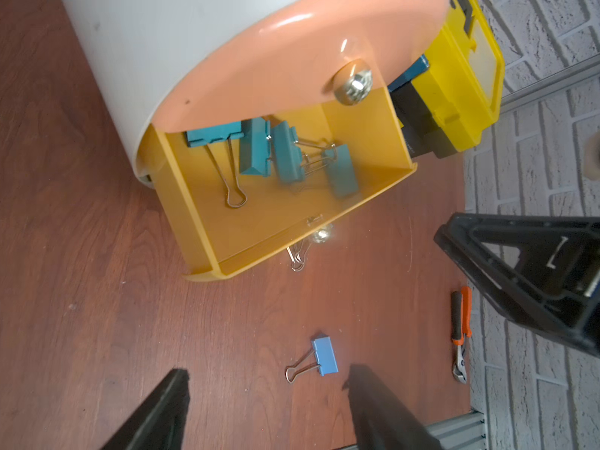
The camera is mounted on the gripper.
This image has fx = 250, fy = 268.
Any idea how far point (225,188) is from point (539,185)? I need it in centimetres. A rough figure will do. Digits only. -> 77
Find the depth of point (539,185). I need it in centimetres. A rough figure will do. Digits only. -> 67
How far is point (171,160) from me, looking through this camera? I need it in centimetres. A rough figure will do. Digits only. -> 12
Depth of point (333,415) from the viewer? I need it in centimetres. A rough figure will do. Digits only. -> 38
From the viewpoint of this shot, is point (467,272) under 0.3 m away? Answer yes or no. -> Yes.
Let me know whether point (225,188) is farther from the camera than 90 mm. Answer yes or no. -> Yes.
